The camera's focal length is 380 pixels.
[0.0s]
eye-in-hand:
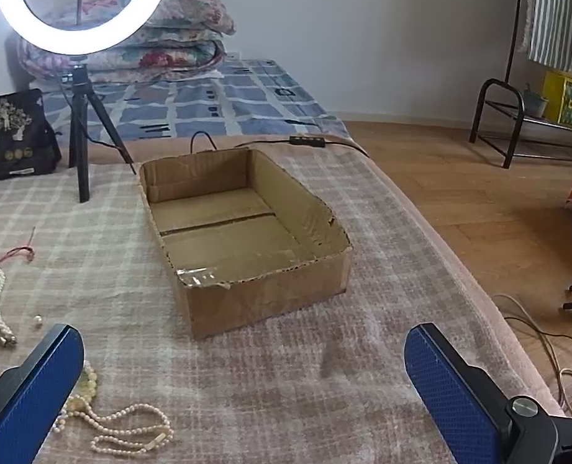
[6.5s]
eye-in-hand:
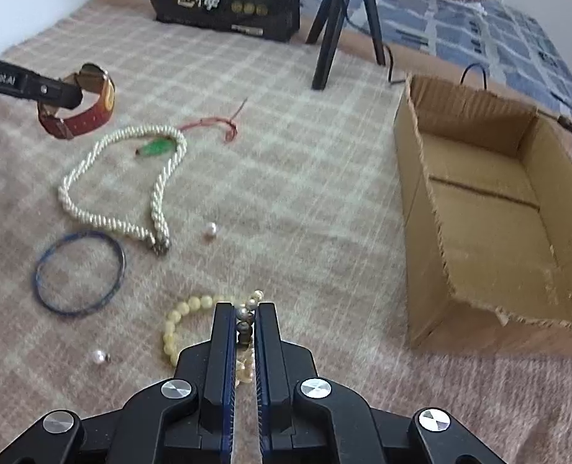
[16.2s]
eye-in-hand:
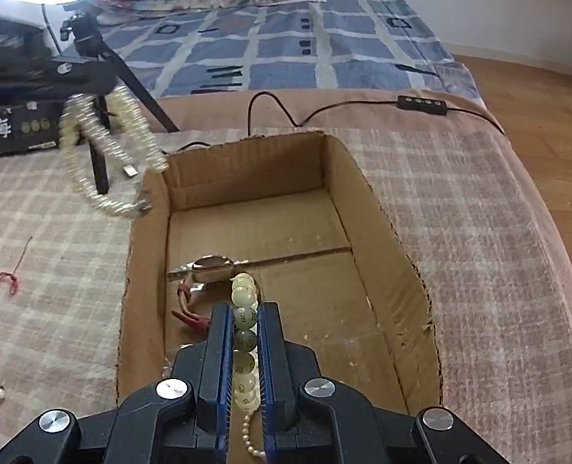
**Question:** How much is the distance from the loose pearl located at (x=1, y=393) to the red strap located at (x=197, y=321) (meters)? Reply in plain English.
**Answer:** The segment joining the loose pearl located at (x=1, y=393) and the red strap located at (x=197, y=321) has a length of 0.181 meters.

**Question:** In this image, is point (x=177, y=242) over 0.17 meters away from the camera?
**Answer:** yes

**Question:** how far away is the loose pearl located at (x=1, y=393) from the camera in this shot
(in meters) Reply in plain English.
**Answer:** The loose pearl located at (x=1, y=393) is at a depth of 0.223 meters.

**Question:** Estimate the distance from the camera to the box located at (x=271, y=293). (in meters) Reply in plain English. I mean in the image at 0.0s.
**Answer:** The camera is separated from the box located at (x=271, y=293) by 0.322 meters.

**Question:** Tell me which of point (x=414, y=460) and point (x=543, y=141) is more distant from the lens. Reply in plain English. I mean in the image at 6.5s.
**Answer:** Between point (x=414, y=460) and point (x=543, y=141), the object deeper in the scene is point (x=543, y=141).

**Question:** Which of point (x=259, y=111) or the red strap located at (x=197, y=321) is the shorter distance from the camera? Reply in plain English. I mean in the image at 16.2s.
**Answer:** Between point (x=259, y=111) and the red strap located at (x=197, y=321), the one more in the foreground is the red strap located at (x=197, y=321).

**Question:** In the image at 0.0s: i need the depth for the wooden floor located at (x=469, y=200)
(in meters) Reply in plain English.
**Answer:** From where the picture was taken, the wooden floor located at (x=469, y=200) is about 1.316 meters away.

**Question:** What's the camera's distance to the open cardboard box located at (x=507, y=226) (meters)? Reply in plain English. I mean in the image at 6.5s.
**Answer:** The distance between the lens and the open cardboard box located at (x=507, y=226) is 0.303 meters.

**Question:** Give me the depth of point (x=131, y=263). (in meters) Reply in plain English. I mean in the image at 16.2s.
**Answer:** The z-distance from the camera to point (x=131, y=263) is 0.241 meters.

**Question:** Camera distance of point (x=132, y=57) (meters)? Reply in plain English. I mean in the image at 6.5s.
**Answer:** The z-distance from the camera to point (x=132, y=57) is 0.433 meters.

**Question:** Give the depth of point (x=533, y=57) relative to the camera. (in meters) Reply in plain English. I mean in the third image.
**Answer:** The camera is separated from point (x=533, y=57) by 1.367 meters.

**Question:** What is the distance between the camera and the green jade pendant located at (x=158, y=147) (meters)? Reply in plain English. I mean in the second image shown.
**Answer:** The green jade pendant located at (x=158, y=147) appears at a camera distance of 0.323 meters.

